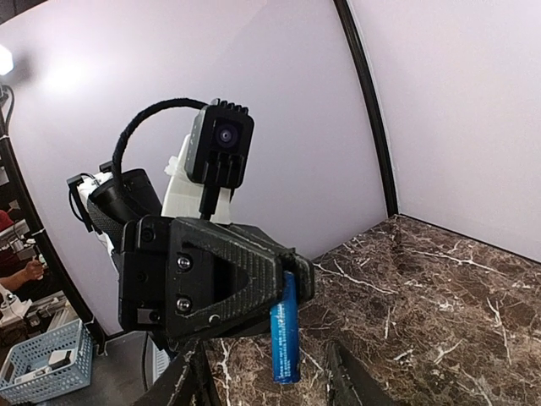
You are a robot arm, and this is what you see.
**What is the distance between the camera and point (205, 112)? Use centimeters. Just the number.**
17.0

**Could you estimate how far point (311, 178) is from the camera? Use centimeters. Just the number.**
83.8

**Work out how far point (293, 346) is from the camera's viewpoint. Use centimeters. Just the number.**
9.6

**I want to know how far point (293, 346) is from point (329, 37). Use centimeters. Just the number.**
90.1

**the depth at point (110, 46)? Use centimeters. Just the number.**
57.3

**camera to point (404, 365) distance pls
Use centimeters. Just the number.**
39.5

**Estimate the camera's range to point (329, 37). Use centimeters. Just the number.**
77.5

